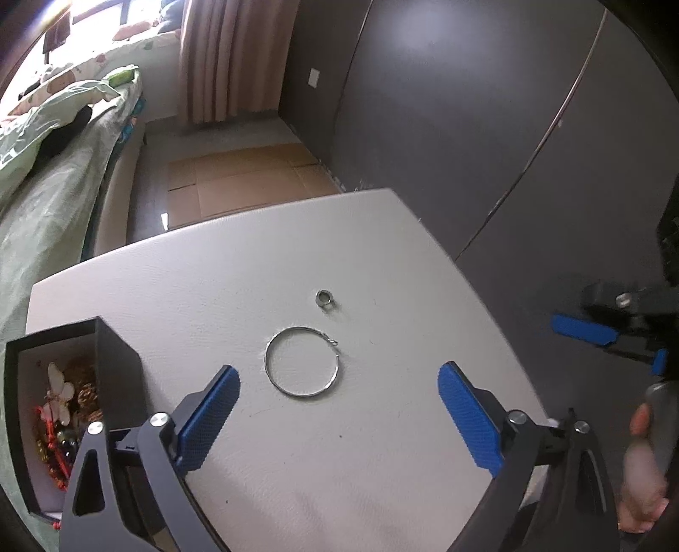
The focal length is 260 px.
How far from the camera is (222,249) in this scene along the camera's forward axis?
20.7 cm

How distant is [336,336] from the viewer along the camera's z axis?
0.19 metres

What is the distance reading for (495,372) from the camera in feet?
0.65

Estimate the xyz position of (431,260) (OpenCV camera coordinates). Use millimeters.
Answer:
(95, -32, 256)

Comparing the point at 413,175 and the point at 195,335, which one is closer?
the point at 195,335

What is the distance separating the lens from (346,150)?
3.026 feet

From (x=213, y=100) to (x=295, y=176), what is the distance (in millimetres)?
732

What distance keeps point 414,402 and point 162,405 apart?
0.18m

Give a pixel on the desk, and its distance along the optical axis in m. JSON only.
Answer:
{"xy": [297, 255], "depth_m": 0.222}

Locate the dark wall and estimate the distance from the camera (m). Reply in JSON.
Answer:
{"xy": [467, 119], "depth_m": 0.466}

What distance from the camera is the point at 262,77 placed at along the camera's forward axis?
1.04 m

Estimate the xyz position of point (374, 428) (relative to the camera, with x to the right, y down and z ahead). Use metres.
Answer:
(0.024, 0.093, 0.158)

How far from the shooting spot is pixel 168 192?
2.729 feet

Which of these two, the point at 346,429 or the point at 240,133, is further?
the point at 240,133

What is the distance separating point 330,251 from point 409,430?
16.2cm

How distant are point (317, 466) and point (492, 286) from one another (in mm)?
598

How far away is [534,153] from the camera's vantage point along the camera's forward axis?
14.36 inches

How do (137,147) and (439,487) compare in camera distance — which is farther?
(137,147)

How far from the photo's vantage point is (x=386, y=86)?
0.63 m

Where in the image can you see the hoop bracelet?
(302, 361)
